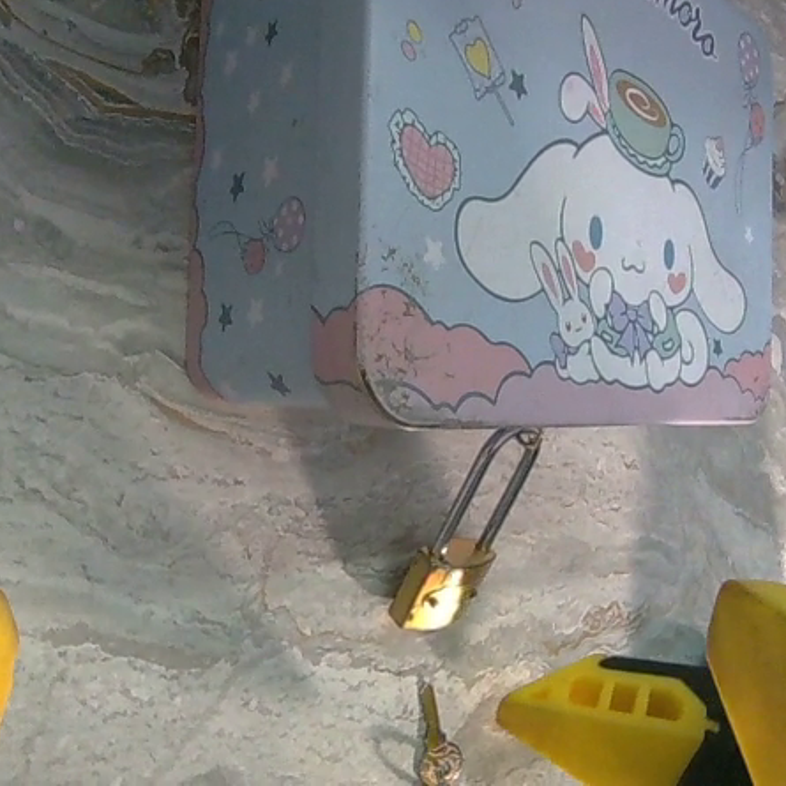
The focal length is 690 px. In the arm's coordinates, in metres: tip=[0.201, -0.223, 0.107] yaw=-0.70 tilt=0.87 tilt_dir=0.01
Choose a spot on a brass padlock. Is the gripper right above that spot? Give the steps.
Brass padlock: pixel (447, 573)
Going straight down, the gripper lands at: (91, 528)
Gap right in the picture: about 0.099 m
Gap up in the picture: about -0.021 m
Picture right, in the arm's axes = (cos(yaw), sin(yaw)) = (cos(-0.70), sin(-0.70)) = (0.765, -0.644)
Picture up, in the arm's axes = (-sin(yaw), cos(yaw)) = (0.644, 0.765)
Move = gap right * picture right + gap up * picture up = 0.099 * (0.765, -0.644) + (-0.021) * (0.644, 0.765) = (0.062, -0.080) m
Target = tip + move = (0.201, -0.223) + (0.062, -0.080) = (0.263, -0.303) m
Length of the move = sqrt(0.062^2 + (-0.080)^2) = 0.101 m
Lined up (within 0.02 m)? 0.101 >= 0.02, so no
